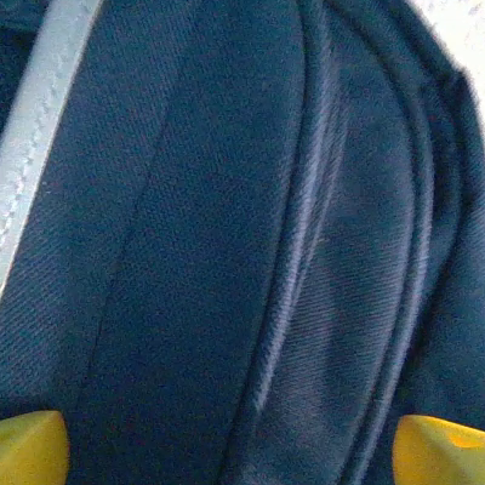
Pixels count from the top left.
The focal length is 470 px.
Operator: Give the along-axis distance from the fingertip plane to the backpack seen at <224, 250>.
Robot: About 0.8 inches.
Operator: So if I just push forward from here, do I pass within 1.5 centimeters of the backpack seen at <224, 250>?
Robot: No.
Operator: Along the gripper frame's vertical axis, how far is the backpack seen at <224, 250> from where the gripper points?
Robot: 1.3 inches up.
